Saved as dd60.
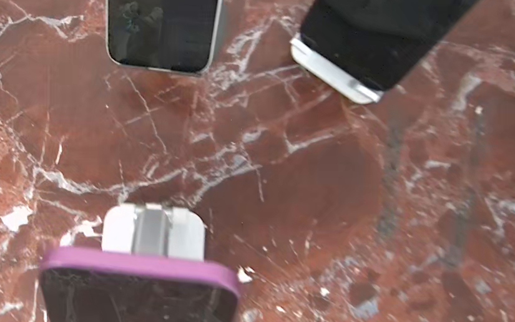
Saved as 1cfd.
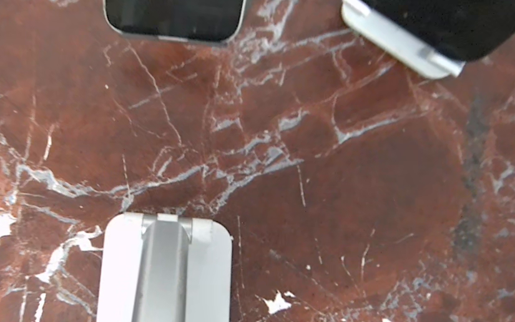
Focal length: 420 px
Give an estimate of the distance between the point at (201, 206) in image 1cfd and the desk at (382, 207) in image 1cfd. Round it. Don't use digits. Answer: nine centimetres
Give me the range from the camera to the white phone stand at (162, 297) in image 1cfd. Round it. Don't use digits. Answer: seventeen centimetres
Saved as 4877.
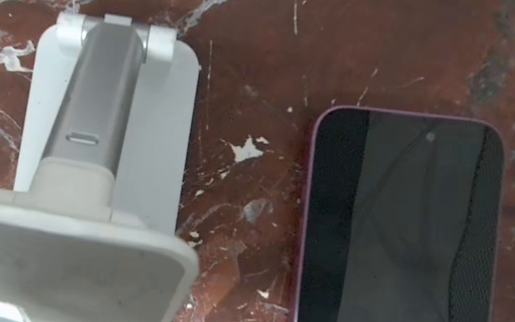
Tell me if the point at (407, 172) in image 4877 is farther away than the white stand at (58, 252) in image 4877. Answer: yes
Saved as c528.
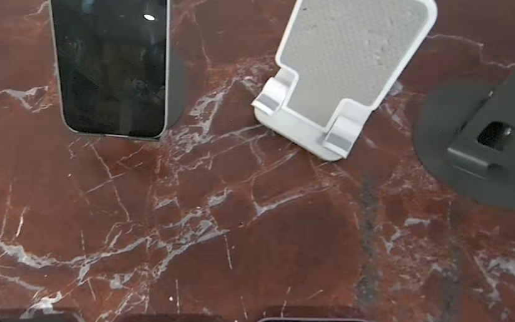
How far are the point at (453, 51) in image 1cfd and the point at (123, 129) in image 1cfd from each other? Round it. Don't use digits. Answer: seventeen centimetres
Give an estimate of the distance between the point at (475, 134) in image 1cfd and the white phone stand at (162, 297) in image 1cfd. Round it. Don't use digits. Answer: nineteen centimetres
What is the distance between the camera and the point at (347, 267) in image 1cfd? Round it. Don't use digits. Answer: twenty-four centimetres
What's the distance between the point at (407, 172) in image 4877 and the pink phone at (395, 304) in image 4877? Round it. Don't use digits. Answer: five centimetres
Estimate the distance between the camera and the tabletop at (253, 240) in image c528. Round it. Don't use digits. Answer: twenty-eight centimetres
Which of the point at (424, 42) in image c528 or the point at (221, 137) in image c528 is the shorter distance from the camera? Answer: the point at (221, 137) in image c528
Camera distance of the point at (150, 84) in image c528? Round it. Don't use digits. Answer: twenty-five centimetres
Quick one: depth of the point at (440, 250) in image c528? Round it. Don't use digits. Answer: thirty centimetres
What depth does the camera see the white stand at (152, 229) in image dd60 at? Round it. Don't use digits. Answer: twenty-four centimetres
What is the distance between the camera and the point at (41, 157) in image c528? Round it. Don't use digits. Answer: twenty-eight centimetres
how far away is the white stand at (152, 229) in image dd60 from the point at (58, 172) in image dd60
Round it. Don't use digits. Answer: nine centimetres
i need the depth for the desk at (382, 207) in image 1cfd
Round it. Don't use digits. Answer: twenty-five centimetres
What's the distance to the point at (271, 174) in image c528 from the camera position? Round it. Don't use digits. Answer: thirty centimetres
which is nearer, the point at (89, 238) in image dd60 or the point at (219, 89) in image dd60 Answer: the point at (89, 238) in image dd60
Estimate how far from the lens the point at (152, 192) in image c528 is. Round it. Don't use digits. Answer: twenty-eight centimetres
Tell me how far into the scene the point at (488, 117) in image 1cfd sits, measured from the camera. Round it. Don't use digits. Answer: twenty-seven centimetres
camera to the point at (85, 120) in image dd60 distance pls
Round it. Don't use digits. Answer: twenty-nine centimetres
